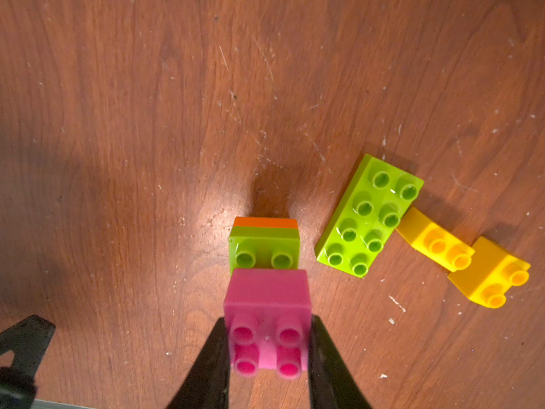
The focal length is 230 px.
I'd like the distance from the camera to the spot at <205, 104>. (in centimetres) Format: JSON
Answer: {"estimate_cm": 11.6}
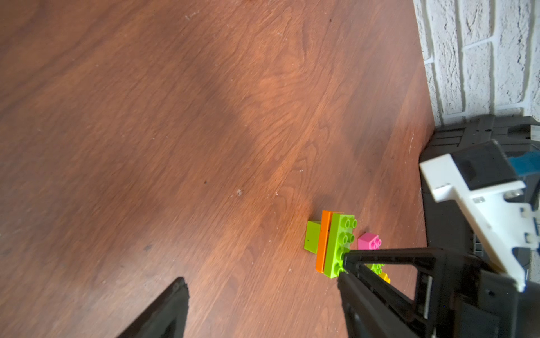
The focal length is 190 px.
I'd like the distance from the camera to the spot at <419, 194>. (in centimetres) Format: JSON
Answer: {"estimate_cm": 47.2}
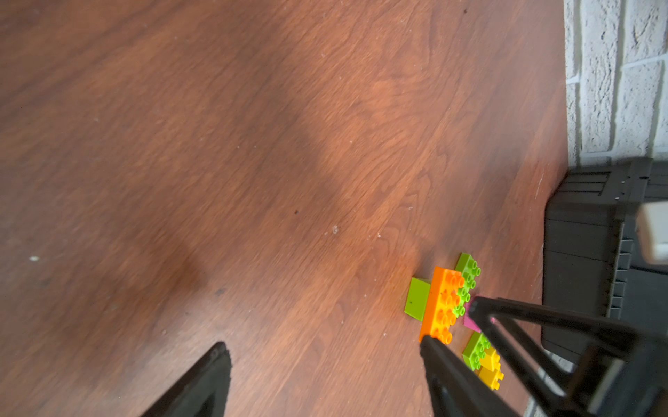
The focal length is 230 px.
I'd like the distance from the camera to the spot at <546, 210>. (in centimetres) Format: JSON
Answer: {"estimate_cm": 44.9}
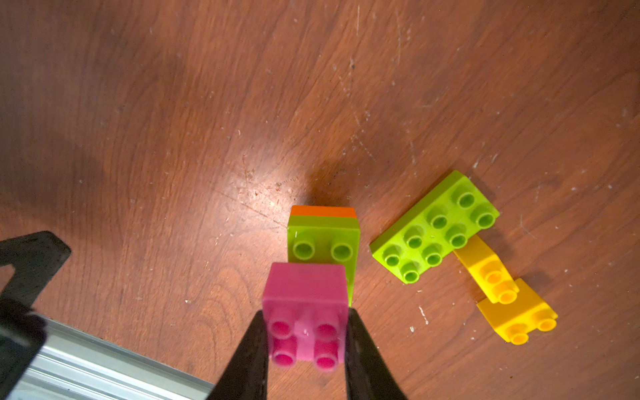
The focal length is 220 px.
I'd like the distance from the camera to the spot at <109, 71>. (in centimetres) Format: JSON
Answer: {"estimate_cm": 11.2}
